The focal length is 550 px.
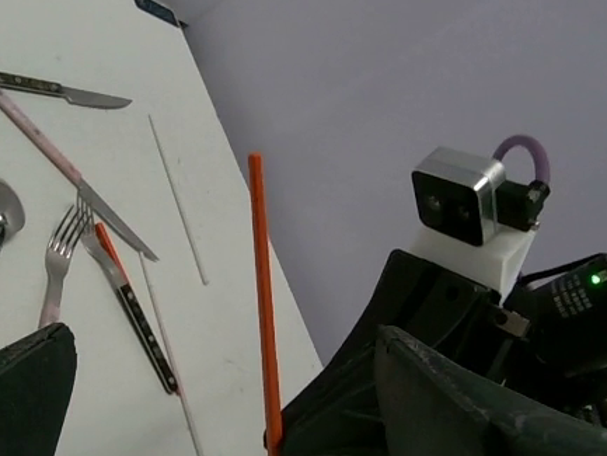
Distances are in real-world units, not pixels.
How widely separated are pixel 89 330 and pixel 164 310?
111mm

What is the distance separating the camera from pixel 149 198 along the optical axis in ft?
2.06

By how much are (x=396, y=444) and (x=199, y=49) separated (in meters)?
0.93

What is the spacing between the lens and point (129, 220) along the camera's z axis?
57.8cm

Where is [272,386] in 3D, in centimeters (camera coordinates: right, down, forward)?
(-1.4, 7.1, 24.4)

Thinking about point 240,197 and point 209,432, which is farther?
point 240,197

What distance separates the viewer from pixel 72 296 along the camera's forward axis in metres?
0.46

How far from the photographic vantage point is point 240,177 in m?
0.86

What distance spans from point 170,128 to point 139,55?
0.11 meters

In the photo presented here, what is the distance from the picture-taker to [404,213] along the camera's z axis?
0.84m

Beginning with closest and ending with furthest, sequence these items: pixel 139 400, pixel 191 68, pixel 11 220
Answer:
pixel 11 220 → pixel 139 400 → pixel 191 68

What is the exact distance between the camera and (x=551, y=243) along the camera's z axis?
0.77 metres

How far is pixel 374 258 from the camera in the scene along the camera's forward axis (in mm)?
857

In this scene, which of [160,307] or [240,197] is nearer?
[160,307]

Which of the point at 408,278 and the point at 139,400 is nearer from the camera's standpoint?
the point at 408,278

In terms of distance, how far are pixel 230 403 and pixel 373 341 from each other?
365mm

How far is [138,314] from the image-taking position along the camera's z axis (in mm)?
514

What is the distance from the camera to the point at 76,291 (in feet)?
1.54

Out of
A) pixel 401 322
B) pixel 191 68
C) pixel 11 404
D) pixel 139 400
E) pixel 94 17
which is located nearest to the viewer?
pixel 11 404

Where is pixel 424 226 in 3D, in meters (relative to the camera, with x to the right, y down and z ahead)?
(0.065, 0.000, 0.312)

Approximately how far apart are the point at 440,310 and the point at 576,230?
55.9 cm

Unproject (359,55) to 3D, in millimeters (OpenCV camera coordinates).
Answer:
(82, -257, 864)

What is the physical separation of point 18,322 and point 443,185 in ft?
1.07
